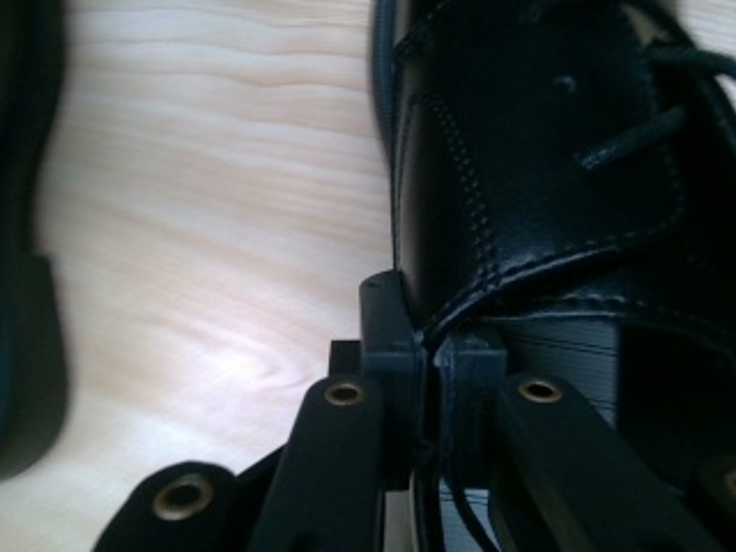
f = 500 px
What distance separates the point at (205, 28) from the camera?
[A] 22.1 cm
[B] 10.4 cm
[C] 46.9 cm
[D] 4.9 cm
A
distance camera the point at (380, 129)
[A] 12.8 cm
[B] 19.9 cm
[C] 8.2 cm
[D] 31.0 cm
B
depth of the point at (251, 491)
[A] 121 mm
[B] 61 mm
B
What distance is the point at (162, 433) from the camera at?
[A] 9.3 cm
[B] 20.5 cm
B
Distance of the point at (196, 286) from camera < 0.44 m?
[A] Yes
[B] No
A
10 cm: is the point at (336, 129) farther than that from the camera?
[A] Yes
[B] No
A
